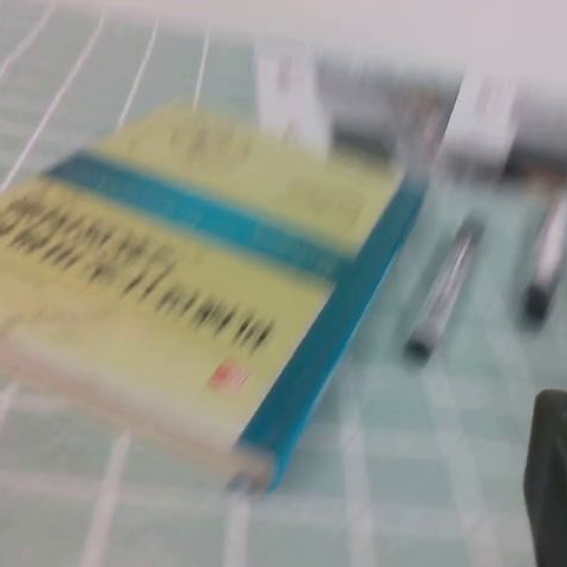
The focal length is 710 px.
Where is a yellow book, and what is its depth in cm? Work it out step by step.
Pixel: (180, 278)
Edges: (18, 186), (345, 343)
Size in pixels = √((345 − 18)² + (343 − 186)²) = 363 px
True size ≈ 19.1 cm
Distance = focal length × true size / size in pixels = 710 × 19.1 / 363 = 37.4 cm
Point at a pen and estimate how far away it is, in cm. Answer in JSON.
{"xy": [430, 327], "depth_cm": 38.8}
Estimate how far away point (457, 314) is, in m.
0.421
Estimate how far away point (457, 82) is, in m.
0.734
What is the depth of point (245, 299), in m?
0.344
